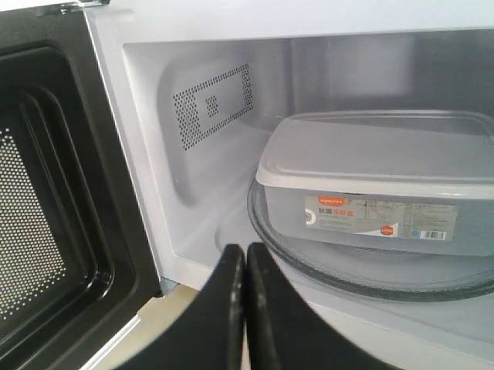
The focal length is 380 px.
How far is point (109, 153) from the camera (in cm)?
26.9
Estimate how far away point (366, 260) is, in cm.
28.7
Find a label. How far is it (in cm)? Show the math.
Pixel: (335, 213)
Edge pixels: (306, 213), (454, 224)
Size in the image = √((454 - 306)² + (224 - 213)²) = 148 px
Actual size ≈ 9.9 cm
Depth = focal length × actual size / size in the image = 380 × 9.9 / 148 = 25.4 cm
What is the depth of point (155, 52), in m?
0.278
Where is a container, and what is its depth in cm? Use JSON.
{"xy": [388, 180], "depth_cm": 26.2}
